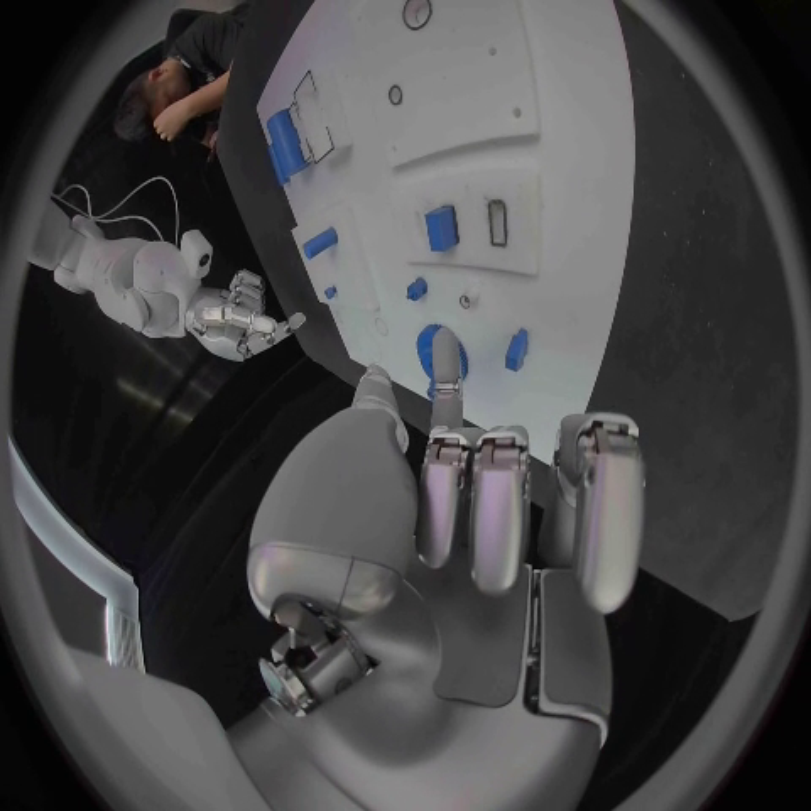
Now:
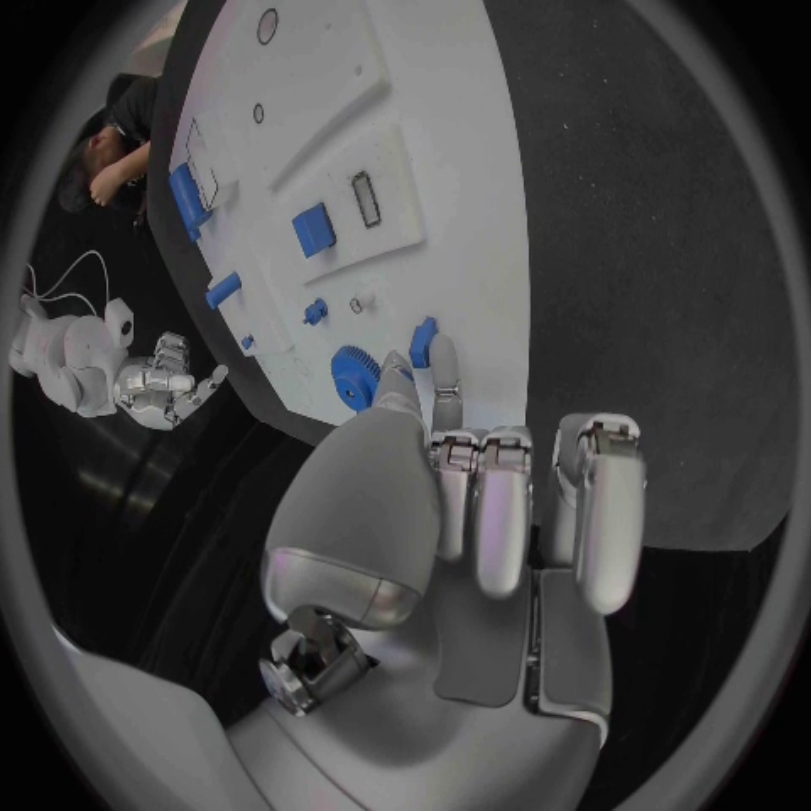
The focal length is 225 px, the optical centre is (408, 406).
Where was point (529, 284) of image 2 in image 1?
[607, 336]
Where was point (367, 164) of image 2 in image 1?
[506, 197]
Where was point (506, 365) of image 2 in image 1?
[573, 387]
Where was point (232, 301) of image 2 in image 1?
[324, 255]
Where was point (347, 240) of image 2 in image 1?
[469, 246]
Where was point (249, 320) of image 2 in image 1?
[337, 274]
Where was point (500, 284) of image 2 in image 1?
[586, 329]
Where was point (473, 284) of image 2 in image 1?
[566, 321]
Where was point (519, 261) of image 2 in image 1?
[605, 318]
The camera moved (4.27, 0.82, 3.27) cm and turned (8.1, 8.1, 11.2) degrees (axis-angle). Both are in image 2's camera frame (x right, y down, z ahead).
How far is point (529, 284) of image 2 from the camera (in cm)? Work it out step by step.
In image 1: (607, 336)
Lens distortion: too large to triangulate
Depth by eye ≈ 10.1 cm
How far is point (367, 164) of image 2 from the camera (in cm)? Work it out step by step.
In image 1: (506, 197)
Lens distortion: too large to triangulate
Depth by eye ≈ 8.8 cm
